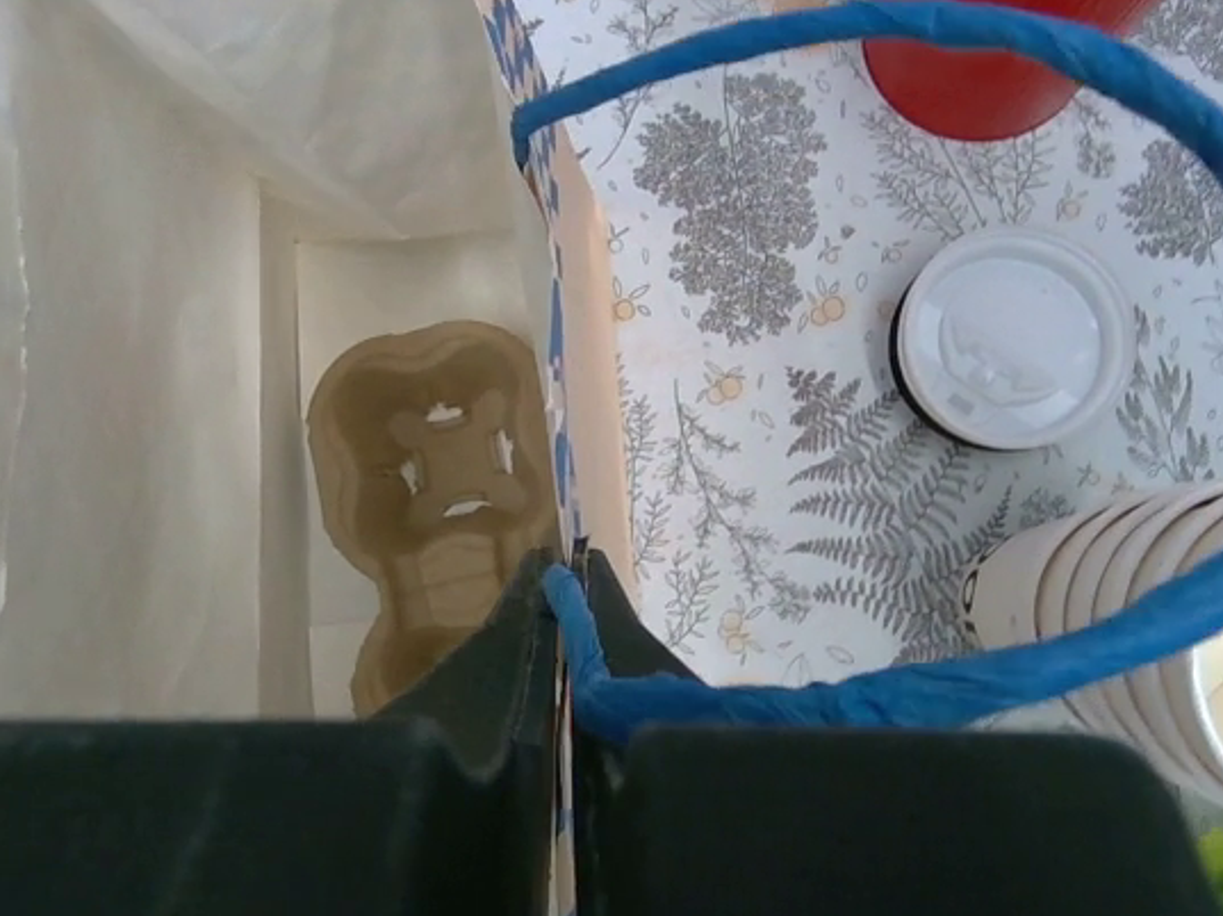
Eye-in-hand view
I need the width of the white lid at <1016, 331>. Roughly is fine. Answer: Looks like 9 cm.
